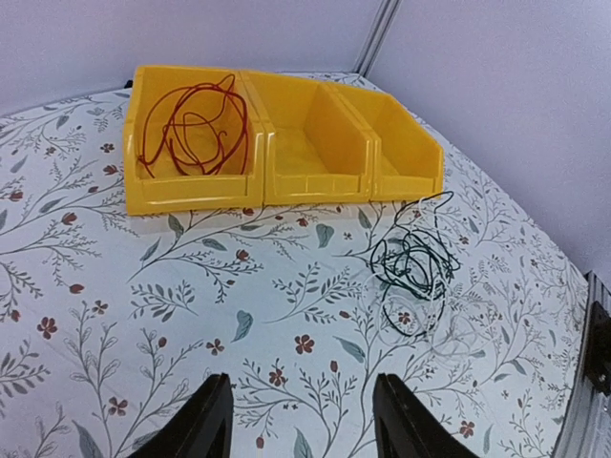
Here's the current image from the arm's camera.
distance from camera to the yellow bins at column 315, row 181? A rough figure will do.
31 cm

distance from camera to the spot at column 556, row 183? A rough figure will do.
52 cm

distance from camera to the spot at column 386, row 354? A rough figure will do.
26 cm

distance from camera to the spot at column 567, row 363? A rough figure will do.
31 cm

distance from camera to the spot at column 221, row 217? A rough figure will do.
30 cm

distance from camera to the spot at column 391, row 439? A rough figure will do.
8 cm

